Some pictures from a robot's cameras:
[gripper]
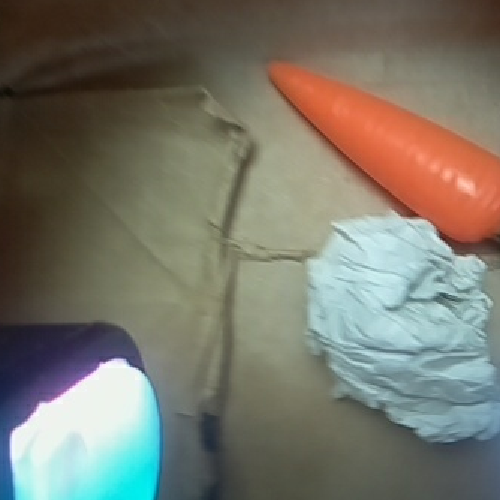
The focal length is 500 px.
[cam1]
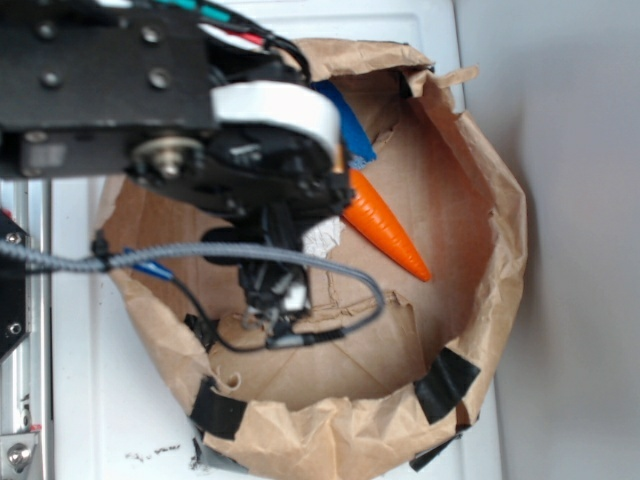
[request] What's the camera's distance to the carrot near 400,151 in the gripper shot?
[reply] 15.2 cm.
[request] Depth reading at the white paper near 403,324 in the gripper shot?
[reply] 11.8 cm.
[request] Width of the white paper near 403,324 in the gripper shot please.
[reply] 4.9 cm.
